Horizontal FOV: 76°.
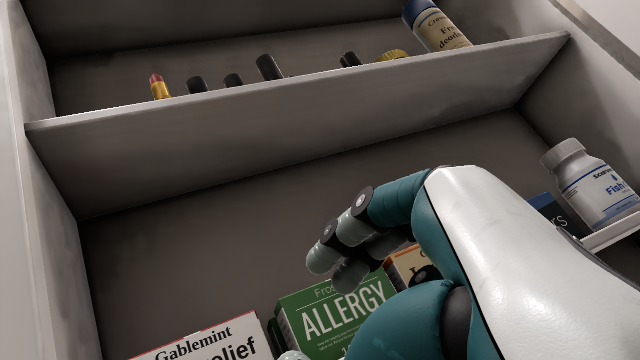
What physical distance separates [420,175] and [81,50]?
482mm

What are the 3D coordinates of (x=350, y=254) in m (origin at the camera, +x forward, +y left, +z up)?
(0.193, -0.014, -0.035)

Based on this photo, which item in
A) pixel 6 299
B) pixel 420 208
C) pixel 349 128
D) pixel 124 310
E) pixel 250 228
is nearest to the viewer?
pixel 420 208

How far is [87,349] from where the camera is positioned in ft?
0.906

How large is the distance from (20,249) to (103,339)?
0.506 ft

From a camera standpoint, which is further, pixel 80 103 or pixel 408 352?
pixel 80 103

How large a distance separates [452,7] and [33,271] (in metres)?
0.650

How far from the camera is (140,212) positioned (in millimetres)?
388

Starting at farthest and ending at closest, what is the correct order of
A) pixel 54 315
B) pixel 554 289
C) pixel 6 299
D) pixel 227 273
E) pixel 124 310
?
pixel 227 273, pixel 124 310, pixel 54 315, pixel 6 299, pixel 554 289

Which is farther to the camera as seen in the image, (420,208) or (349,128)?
(349,128)

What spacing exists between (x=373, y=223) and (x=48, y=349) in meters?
0.157

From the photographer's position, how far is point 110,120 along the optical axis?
293 mm

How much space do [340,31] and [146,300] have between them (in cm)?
45.8

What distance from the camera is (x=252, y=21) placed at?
1.807ft

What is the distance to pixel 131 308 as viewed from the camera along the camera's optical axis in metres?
0.338

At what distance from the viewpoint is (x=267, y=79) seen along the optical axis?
0.406 metres

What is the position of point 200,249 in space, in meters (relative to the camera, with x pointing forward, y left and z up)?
(0.379, 0.111, -0.064)

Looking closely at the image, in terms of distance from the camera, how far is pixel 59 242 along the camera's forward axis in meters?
0.284

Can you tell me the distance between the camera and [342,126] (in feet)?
1.427

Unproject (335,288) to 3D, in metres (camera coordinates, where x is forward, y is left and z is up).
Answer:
(0.203, -0.008, -0.054)

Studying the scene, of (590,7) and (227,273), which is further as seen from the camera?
(590,7)

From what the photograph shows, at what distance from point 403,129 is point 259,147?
19.3cm

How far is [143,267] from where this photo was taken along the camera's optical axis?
0.359m
